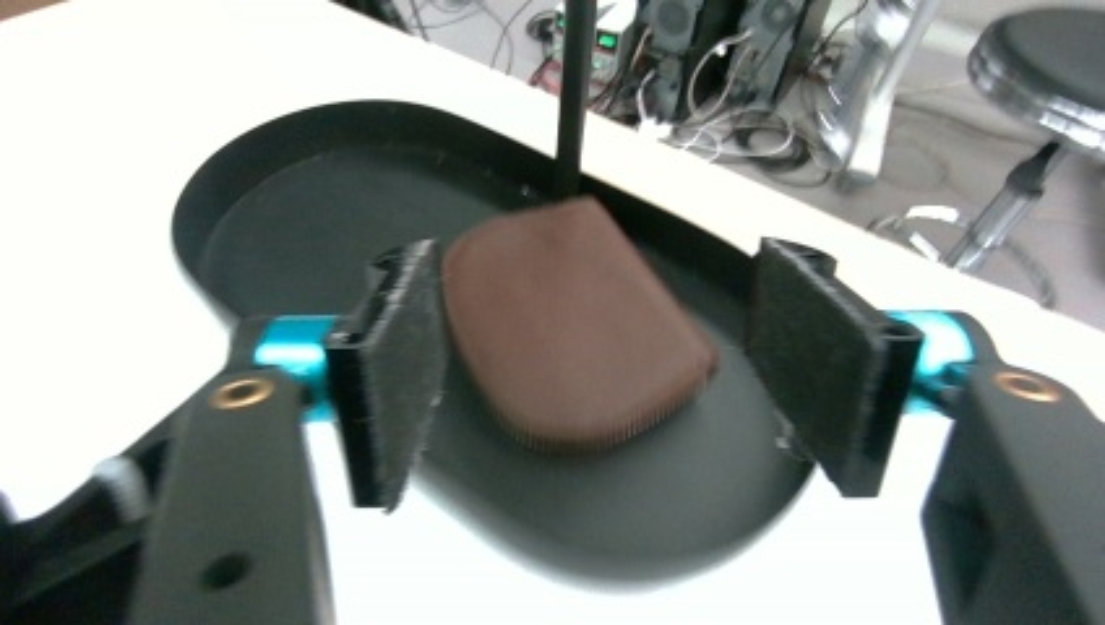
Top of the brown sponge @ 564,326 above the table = 1.3 inches
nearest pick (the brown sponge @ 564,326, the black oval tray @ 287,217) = the brown sponge
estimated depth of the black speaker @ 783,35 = 54.4 inches
